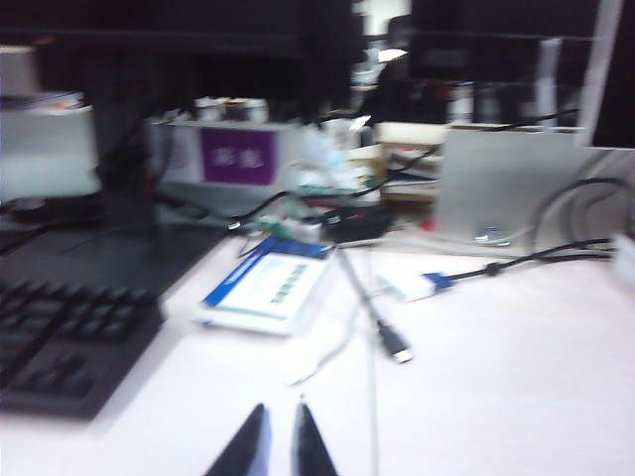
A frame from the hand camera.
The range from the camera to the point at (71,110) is 24 inches.
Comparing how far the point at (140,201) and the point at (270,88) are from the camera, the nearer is the point at (140,201).
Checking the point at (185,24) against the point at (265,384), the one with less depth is the point at (265,384).
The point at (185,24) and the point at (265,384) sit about 15 inches from each other.
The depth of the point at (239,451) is 3 inches.
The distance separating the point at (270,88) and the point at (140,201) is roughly 11 inches.
